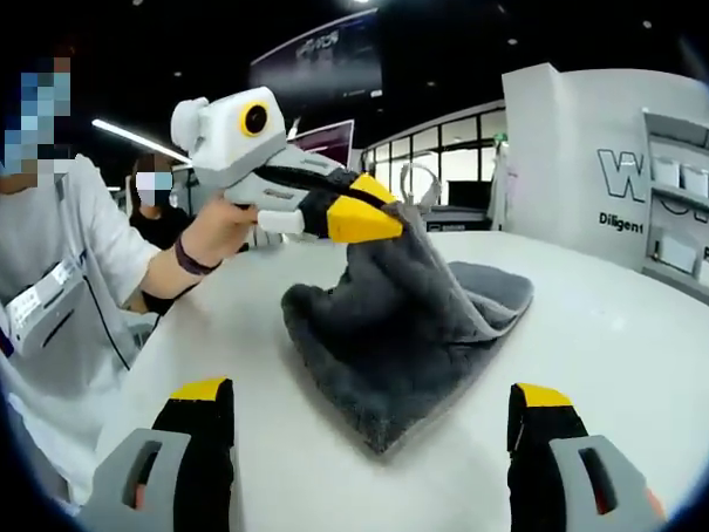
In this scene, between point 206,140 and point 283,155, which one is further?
point 283,155

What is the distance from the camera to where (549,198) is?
6.144ft

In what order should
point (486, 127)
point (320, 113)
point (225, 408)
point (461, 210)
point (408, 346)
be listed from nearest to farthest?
1. point (225, 408)
2. point (408, 346)
3. point (320, 113)
4. point (461, 210)
5. point (486, 127)

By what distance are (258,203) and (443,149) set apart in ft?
15.757

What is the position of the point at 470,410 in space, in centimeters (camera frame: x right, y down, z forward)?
(8.0, 10.1, 13.8)

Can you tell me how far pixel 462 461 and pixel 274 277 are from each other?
0.395 m

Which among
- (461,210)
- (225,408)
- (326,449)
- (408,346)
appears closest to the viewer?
(225,408)

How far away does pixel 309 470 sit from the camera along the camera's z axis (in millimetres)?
101

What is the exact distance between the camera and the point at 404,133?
503.2cm

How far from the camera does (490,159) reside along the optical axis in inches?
123.16

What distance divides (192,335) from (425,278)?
9.94 inches

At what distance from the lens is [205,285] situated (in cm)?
38.9

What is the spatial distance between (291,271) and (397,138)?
232.17 inches

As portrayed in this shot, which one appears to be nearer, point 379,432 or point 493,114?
point 379,432

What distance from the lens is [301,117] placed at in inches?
28.04

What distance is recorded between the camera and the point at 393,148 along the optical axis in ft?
18.436

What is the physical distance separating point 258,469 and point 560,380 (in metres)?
0.238

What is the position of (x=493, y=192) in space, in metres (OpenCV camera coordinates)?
(1.454, -0.784, 2.235)

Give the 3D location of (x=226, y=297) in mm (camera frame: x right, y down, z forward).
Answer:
(-195, 46, 340)

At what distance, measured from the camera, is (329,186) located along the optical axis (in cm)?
17.6

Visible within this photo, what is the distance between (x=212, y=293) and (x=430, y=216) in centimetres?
226.2

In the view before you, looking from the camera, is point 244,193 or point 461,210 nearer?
point 244,193

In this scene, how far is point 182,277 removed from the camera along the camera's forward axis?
0.839 ft
